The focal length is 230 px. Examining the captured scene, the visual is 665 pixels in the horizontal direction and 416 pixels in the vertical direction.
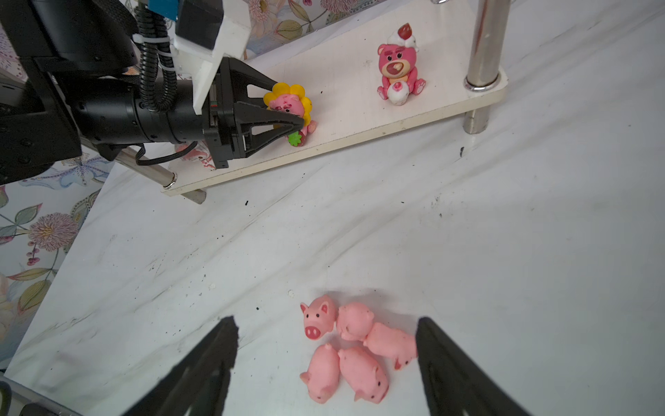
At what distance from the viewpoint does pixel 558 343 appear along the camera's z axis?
0.186 m

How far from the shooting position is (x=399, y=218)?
27.7 centimetres

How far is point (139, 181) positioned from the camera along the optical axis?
579 mm

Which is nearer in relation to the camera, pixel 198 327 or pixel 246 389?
pixel 246 389

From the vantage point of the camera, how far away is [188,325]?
33.8cm

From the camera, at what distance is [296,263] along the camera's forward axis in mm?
309

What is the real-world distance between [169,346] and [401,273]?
1.123 feet

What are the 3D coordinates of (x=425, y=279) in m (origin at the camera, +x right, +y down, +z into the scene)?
(0.106, 0.080, 0.241)

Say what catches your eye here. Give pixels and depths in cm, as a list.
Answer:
- chrome leg [486, 43]: 19.4 cm
- bear [397, 68]: 22.8 cm
- bench [504, 252]: 22.3 cm

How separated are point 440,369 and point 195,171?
0.398 meters

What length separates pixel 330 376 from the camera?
0.221m

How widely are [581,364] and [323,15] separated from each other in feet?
2.199

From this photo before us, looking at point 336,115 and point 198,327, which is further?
point 198,327

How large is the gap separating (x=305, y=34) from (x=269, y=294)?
0.579 m

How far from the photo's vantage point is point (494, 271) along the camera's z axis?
0.723 ft

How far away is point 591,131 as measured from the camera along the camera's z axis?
234mm

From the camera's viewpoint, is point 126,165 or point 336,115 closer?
point 336,115

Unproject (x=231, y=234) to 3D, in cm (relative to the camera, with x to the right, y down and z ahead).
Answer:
(-14.9, 5.8, 37.7)
